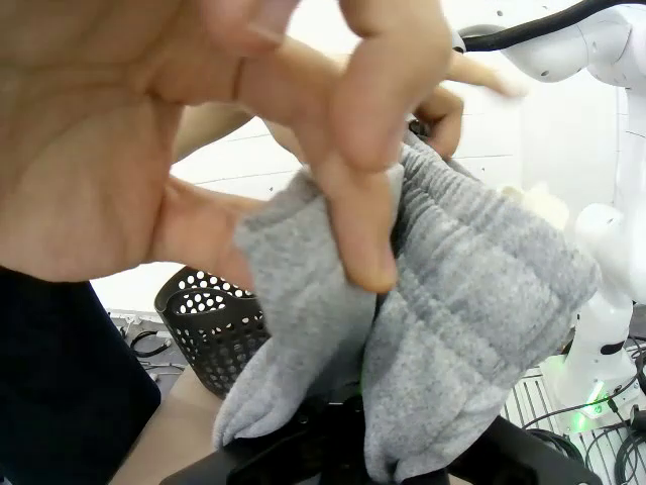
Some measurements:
- Is it the surface at (x=33, y=341) or the surface at (x=590, y=131) that's farther from the camera?
- the surface at (x=590, y=131)
- Tell me which of the surface at (x=322, y=14) and the surface at (x=29, y=322) sits nearer to the lens.
- the surface at (x=29, y=322)
- the depth at the surface at (x=82, y=468)? Report lengths in centimeters.
- approximately 41 centimeters
- Depth of the surface at (x=624, y=222) from the viewer? Report lengths in centimeters.
- approximately 44 centimeters
- distance camera the surface at (x=186, y=292)
Report lengths in centimeters.
- approximately 65 centimeters
- Let me check the distance from the surface at (x=186, y=292) to the surface at (x=624, y=222). Report lengths in centimeters.
- approximately 79 centimeters
